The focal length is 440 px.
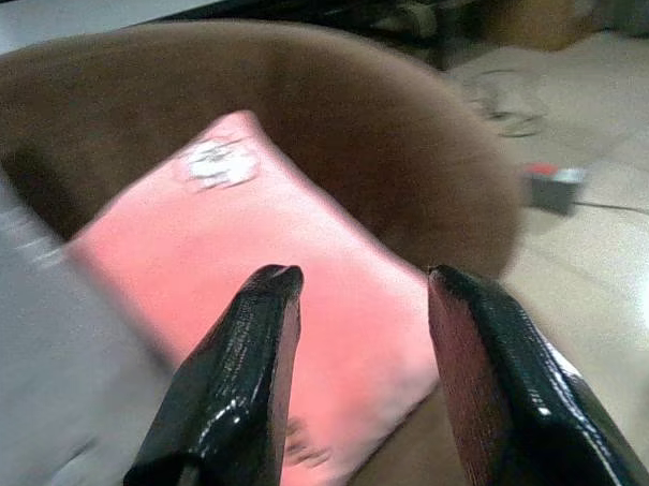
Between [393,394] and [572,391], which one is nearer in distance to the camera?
[572,391]

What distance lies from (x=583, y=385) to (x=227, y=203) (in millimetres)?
466

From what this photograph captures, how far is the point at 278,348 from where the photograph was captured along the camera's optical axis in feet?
0.225

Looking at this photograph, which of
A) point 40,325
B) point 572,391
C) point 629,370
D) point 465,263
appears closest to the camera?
point 572,391

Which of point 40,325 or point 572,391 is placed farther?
point 40,325

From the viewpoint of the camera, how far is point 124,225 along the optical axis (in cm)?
50.4

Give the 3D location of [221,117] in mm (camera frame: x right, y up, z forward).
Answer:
(-135, 164, 574)

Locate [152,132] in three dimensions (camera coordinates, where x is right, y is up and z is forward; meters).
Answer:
(-0.219, 0.140, 0.556)

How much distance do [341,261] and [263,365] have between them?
1.253 feet

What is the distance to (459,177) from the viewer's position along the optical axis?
0.510 metres

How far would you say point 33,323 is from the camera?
372 millimetres

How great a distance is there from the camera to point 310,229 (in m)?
0.472

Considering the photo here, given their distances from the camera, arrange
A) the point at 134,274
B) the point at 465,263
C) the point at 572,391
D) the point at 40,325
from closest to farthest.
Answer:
the point at 572,391
the point at 40,325
the point at 134,274
the point at 465,263

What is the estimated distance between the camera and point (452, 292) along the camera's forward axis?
0.275 ft

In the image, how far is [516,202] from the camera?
52.8cm

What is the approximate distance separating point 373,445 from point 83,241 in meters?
0.394

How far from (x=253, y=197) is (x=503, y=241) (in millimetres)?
316

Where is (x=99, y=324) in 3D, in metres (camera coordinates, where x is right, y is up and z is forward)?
(-0.219, -0.080, 0.425)

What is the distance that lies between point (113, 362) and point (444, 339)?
41.8cm

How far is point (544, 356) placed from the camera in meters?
0.064

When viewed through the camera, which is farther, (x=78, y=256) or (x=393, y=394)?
(x=78, y=256)

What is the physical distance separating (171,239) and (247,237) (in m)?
0.090

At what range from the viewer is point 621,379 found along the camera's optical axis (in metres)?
0.866
